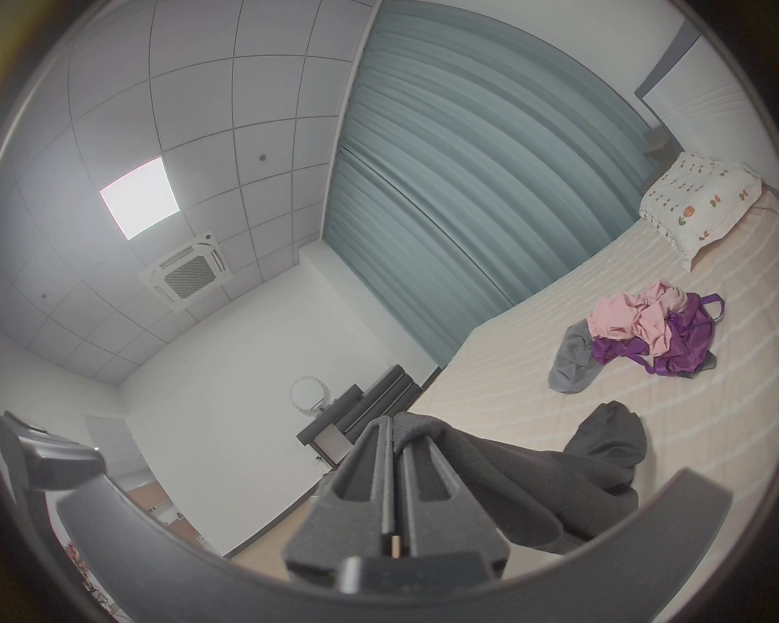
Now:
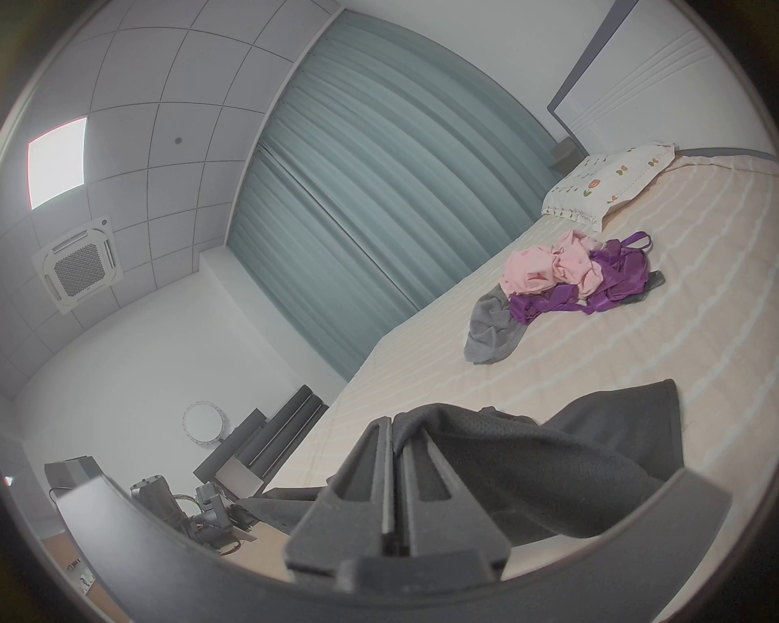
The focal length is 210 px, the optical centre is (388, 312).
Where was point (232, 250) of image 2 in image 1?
[328, 243]
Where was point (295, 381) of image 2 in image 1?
[389, 361]
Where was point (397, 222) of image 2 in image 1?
[489, 215]
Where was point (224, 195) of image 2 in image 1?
[314, 196]
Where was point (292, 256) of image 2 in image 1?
[386, 248]
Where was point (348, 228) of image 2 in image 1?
[440, 222]
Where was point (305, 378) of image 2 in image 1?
[399, 358]
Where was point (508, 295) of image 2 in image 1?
[592, 335]
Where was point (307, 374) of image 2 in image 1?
[401, 355]
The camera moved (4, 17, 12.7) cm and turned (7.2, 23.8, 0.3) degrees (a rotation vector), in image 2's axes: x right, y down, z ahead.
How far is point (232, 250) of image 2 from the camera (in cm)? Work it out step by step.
In image 1: (328, 243)
Lens distortion: too large to triangulate
Estimated depth ≈ 267.0 cm
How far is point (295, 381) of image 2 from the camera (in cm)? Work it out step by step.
In image 1: (389, 361)
Lens distortion: too large to triangulate
Estimated depth ≈ 258.2 cm
